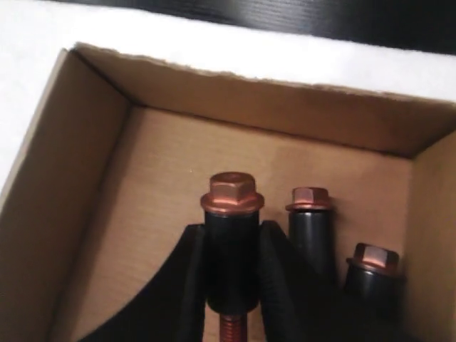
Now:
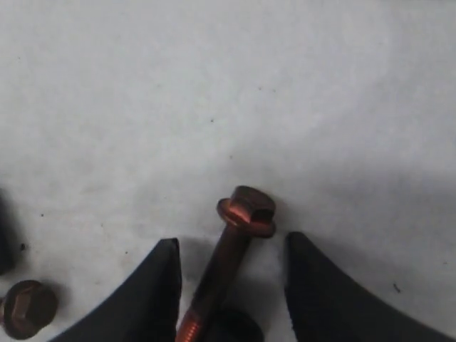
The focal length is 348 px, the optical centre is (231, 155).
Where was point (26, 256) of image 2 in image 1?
out of view
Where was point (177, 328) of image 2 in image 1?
on the gripper
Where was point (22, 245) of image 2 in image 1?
out of view
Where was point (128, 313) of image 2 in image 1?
on the gripper
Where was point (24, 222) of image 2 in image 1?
out of view
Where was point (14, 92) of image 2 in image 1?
out of view
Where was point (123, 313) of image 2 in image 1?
on the gripper
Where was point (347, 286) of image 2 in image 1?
on the gripper
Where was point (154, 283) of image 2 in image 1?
on the gripper
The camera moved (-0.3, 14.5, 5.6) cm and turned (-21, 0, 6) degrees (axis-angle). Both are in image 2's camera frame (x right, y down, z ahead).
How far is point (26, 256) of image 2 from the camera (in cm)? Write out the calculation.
In image 1: out of view, so can't triangulate
Estimated depth ≈ 13.8 cm
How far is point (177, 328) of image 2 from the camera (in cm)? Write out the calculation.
In image 1: it moves with the camera, so can't triangulate
Estimated depth ≈ 8.9 cm
